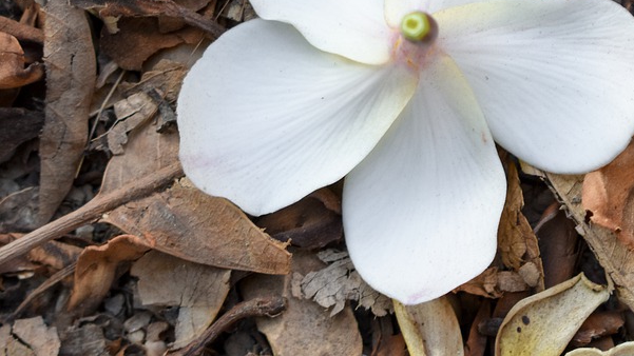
(1) Range to the white petal at x=427, y=195? A rough figure will do.
Solution: roughly 9 inches
(2) Report the point-to-point distance between point x=460, y=8 and point x=357, y=327. A rough figure will do.
Solution: roughly 2 inches
(3) How far does point x=429, y=56 lie from the point of view of this shot? A rough figure will do.
Solution: roughly 9 inches
(4) Depth of point x=460, y=8 from the viewer? A rough figure will do.
Solution: roughly 9 inches
(5) Estimate depth: point x=148, y=104. A rough figure will do.
Solution: roughly 9 inches
(6) What's the camera depth reading for point x=357, y=327? A rough figure will do.
Solution: roughly 9 inches
